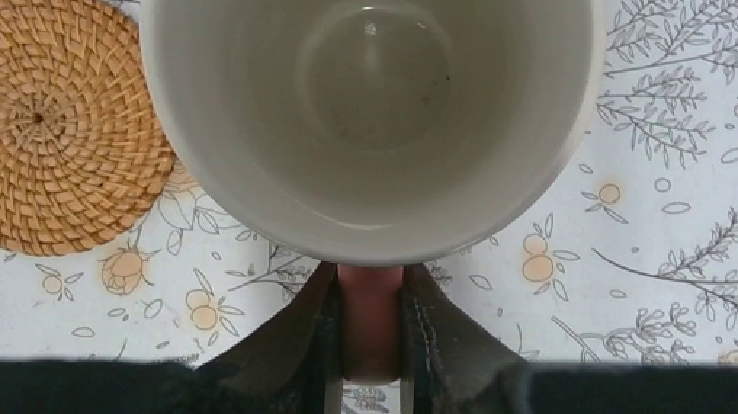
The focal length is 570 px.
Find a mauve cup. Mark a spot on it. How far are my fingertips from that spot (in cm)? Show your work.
Where the fingertips would meet: pixel (372, 265), depth ≈ 14.9 cm
Mauve cup: pixel (372, 13), depth ≈ 13.9 cm
Ahead = object depth − fingertip depth = 13.9 − 14.9 = -1.0 cm
Right of the fingertips ≈ 0.0 cm
Down from the fingertips ≈ -6.3 cm
Total distance = √(ahead² + right² + down²) = √((-1.0)² + 0.0² + (-6.3)²) = 6.4 cm
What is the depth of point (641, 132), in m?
0.232
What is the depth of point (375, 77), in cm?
14.2
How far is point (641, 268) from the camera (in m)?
0.235
